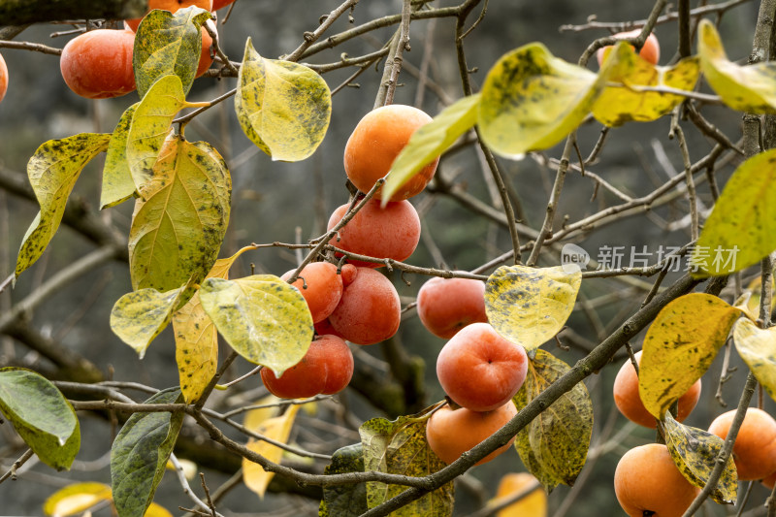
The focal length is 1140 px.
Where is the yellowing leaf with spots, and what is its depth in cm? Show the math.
Pixel: (179, 217)
Opposite edges: (156, 289), (203, 142)
Apparent span = sqrt((203 - 156)**2 + (289 - 142)**2) = 154 px
Physical span ~ 10.0 cm
Depth = focal length * physical span / apparent span = 1140 * 10.0 / 154 = 74.0 cm
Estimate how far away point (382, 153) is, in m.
0.764
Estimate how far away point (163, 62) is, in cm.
72.8
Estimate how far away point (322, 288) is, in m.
0.761
